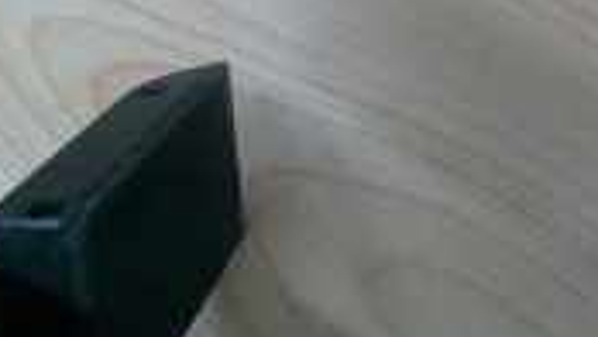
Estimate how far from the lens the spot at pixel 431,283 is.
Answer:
Around 10 centimeters
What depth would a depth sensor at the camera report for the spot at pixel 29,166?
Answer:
Around 12 centimeters
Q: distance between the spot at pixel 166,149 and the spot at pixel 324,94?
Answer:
Around 4 centimeters
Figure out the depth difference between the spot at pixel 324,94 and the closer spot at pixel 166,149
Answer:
Around 3 centimeters
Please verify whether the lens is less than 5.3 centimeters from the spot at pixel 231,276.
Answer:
No
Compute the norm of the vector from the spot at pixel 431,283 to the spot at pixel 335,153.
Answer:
Around 2 centimeters
